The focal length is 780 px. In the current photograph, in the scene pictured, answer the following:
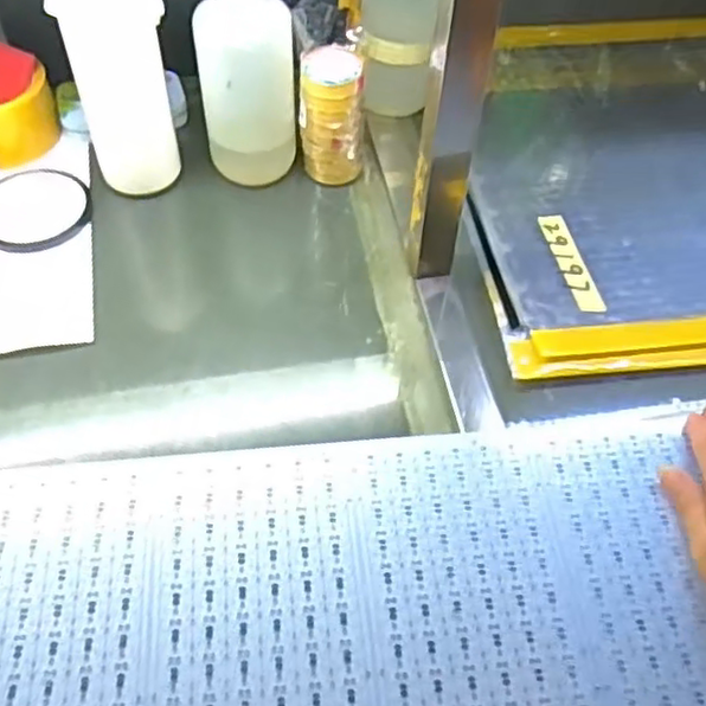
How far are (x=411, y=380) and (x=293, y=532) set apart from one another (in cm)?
14.1

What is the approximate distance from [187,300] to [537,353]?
35.8 cm

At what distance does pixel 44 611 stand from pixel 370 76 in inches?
19.94

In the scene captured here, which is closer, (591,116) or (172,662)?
(172,662)

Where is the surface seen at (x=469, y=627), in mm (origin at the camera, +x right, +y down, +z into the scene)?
(66, 155, 446)

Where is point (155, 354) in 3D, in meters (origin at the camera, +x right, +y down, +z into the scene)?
(-0.143, 0.001, 0.567)

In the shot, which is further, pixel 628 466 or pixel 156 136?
pixel 156 136

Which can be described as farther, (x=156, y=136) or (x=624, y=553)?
(x=156, y=136)

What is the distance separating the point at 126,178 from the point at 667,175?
0.472 metres

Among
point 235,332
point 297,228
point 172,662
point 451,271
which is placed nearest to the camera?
point 172,662

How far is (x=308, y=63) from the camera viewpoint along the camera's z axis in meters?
0.596

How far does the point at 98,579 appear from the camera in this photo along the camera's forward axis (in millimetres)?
456

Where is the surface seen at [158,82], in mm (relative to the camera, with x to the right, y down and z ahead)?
(-150, -208, 598)

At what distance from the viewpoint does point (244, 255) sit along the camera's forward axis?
73.8 centimetres

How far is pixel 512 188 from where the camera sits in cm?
66.9

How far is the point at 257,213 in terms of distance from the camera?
2.323 feet

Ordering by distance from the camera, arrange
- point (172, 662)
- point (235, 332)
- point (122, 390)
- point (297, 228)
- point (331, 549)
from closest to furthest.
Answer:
point (172, 662)
point (331, 549)
point (122, 390)
point (297, 228)
point (235, 332)

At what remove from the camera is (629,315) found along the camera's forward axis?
58.5 centimetres

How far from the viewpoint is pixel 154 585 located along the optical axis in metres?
0.455

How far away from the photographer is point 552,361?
559mm

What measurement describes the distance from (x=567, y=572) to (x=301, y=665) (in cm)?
16.5

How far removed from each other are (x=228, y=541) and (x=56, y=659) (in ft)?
0.362

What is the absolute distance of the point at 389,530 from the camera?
0.480 metres
